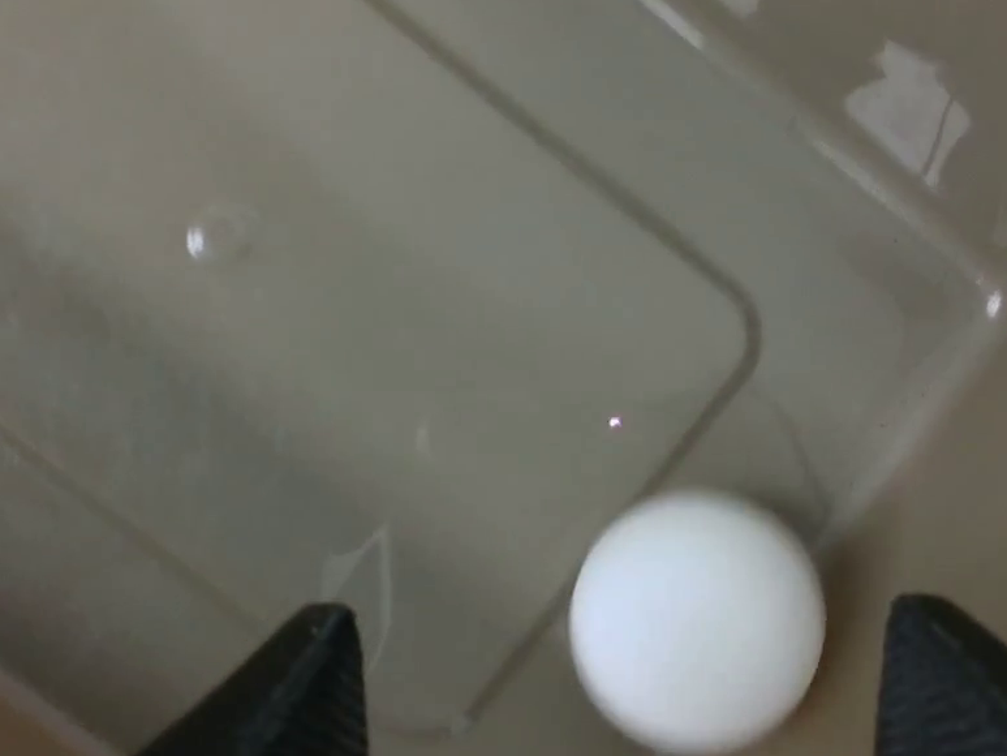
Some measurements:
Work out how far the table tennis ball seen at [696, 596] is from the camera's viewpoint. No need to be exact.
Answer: 0.17 metres
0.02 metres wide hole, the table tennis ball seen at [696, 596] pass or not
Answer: no
